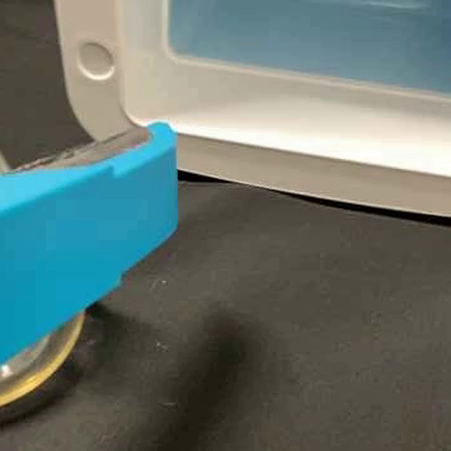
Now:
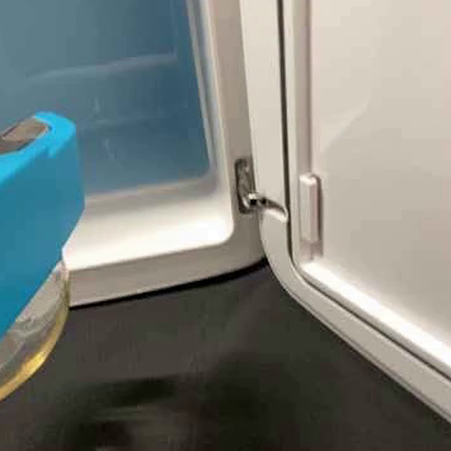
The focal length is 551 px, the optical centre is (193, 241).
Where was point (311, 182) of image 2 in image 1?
out of view
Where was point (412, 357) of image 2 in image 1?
out of view
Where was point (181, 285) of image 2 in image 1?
[443, 218]
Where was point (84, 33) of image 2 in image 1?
out of view
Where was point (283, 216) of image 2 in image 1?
out of view
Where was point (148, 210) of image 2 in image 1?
[428, 119]
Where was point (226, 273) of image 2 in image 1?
out of view
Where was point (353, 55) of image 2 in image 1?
out of view
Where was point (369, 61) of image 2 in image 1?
out of view
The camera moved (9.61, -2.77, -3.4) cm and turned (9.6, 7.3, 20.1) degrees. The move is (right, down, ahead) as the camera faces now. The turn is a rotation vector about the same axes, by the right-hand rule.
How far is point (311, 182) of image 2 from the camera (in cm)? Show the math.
Match in image 1: out of view, so can't triangulate
Depth ≈ 24.8 cm
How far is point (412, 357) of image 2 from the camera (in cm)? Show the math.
Match in image 1: out of view, so can't triangulate
Depth ≈ 23.3 cm
